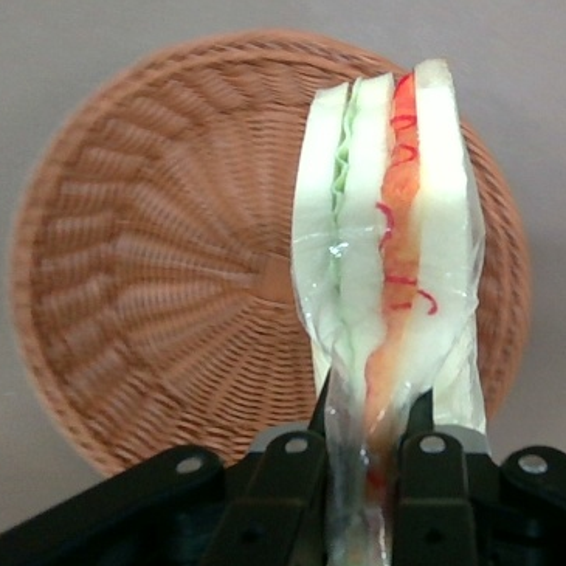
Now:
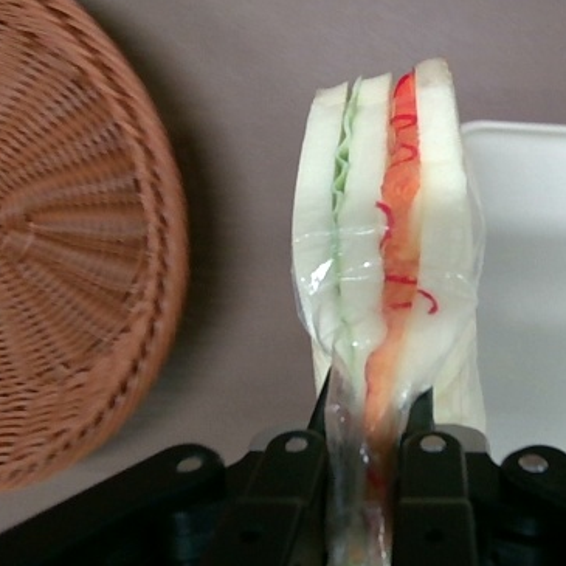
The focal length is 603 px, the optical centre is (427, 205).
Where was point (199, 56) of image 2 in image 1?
[500, 147]
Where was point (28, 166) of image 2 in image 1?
hidden
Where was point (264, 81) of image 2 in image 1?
[554, 172]
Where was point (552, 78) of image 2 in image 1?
out of view
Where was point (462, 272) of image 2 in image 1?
moved
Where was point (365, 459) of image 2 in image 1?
moved
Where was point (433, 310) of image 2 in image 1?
moved
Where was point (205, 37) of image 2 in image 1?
[507, 132]
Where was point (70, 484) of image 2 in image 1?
hidden
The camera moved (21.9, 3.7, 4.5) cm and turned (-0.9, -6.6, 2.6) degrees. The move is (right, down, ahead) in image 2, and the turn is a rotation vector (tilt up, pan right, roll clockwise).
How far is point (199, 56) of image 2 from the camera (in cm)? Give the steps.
In image 1: (500, 147)
Lens distortion: small
With the camera's turn undone = (500, 147) rotated by (0.9, 6.6, -2.6) degrees = (569, 131)
Shift in x = 569 - 199 = 370 px
Pixels from centre = 569 - 427 = 142 px
Depth = (focal length · move right - pixels from centre · move ahead) / shift = (603 · 21.9 - 142 · 4.5) / 370 = (13205.7 - 639) / 370 = 12566.7 / 370 = 34.0 cm
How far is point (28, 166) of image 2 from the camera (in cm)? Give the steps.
In image 1: hidden, so can't triangulate
Estimated depth ≈ 33.3 cm
